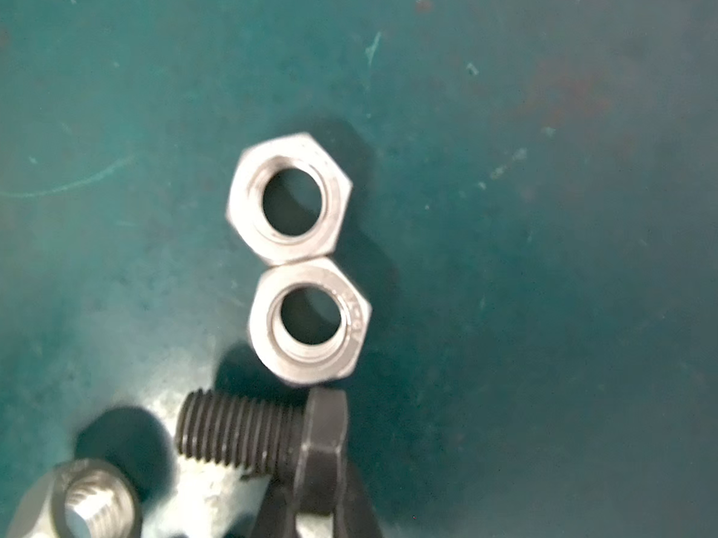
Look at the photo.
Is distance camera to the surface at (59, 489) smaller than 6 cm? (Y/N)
N
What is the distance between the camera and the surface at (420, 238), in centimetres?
Approximately 9.5 cm
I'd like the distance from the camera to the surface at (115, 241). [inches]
Approximately 3.6 in
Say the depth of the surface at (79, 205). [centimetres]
Approximately 9.0 cm
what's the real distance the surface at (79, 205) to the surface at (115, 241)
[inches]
Approximately 0.5 in
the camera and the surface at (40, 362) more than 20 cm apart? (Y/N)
N
